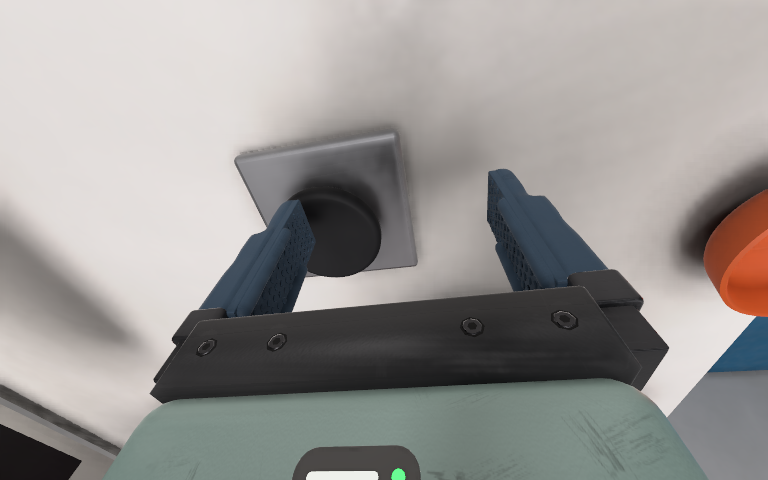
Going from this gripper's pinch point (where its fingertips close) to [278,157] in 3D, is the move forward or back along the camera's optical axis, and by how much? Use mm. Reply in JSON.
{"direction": "forward", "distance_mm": 31}

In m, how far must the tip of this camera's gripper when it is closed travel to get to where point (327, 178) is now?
0.062

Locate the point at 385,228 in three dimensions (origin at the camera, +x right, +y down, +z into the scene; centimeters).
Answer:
(0.1, -0.8, 21.2)

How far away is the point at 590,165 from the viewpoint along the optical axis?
18.8 centimetres

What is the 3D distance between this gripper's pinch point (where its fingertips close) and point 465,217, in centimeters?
8.4

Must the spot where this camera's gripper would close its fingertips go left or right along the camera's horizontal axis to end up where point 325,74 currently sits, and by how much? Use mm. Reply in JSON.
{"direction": "left", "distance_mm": 38}

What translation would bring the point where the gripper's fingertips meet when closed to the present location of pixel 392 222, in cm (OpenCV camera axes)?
(0.1, 0.4, 5.6)

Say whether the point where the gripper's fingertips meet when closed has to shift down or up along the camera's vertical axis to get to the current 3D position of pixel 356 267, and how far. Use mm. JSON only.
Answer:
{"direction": "down", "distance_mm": 35}

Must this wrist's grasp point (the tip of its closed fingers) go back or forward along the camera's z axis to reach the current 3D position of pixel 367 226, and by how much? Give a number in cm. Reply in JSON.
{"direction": "forward", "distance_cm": 2.8}

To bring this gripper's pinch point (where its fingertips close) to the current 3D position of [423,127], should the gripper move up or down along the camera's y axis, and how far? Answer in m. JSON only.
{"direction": "up", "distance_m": 0.053}

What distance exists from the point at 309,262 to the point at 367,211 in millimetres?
58

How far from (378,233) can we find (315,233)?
0.133 ft

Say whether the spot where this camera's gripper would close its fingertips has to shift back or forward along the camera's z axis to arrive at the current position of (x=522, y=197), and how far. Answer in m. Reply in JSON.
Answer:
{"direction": "back", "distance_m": 0.041}

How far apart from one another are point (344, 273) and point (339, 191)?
0.062 meters

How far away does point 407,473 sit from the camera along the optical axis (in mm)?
41

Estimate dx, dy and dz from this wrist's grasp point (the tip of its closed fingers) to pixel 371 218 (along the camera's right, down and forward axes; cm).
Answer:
(-1.3, 0.3, 2.6)

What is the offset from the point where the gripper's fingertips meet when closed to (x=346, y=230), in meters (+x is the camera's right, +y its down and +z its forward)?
(-0.029, 0.010, 0.031)

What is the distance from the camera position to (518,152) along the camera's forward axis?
0.606ft

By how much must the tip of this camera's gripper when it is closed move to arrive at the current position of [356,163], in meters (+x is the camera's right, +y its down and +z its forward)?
(-0.023, -0.032, 0.031)

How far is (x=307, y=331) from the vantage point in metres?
0.067
